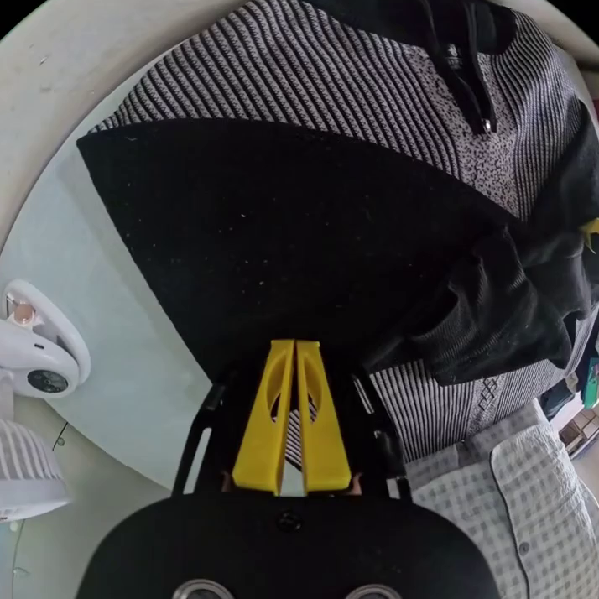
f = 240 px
Q: i need the depth for the spot at pixel (195, 298)
A: 15.2 cm.
Q: i need the depth for the spot at pixel (103, 356)
A: 18.3 cm.
Q: i need the depth for the spot at pixel (197, 207)
A: 12.6 cm.
Q: i need the depth for the spot at pixel (488, 240)
A: 14.4 cm.
Q: i need the depth for the spot at pixel (235, 230)
A: 13.6 cm.
